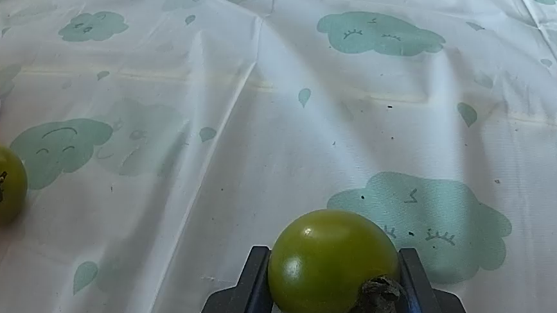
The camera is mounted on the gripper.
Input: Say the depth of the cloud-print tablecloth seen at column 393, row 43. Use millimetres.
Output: around 211 millimetres
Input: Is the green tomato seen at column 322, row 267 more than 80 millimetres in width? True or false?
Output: false
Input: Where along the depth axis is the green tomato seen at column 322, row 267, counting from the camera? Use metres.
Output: around 0.098 metres
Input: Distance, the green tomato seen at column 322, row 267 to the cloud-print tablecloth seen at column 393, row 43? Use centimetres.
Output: around 15.0 centimetres
